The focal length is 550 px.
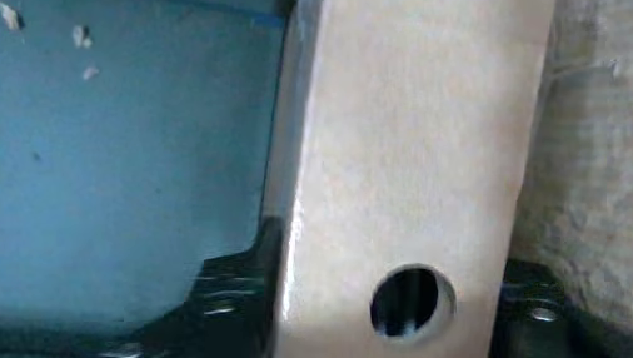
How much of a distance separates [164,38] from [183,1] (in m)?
0.02

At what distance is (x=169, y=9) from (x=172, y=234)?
9.8 centimetres

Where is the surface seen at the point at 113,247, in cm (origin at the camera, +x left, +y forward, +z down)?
(9.2, 24.8, 3.1)

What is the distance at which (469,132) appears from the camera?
0.388 ft

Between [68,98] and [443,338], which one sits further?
[68,98]

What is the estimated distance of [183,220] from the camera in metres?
0.25

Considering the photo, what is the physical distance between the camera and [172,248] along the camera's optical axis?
9.96 inches

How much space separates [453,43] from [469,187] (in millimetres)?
31

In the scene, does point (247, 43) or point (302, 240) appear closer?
point (302, 240)

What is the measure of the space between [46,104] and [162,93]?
46 millimetres

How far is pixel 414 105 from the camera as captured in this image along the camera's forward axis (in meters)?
0.12

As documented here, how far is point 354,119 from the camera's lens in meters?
0.12

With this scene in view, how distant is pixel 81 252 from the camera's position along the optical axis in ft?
0.81

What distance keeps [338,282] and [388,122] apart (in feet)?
0.12

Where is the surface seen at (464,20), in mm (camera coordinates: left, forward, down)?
(-31, 117, -33)

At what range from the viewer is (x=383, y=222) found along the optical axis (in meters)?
0.12

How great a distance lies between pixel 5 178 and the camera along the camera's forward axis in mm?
234

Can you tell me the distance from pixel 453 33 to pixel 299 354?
7.7 cm

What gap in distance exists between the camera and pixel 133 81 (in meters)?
0.24

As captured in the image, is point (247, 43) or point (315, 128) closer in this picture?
point (315, 128)

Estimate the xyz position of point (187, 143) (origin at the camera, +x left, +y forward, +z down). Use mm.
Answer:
(57, 247, -15)
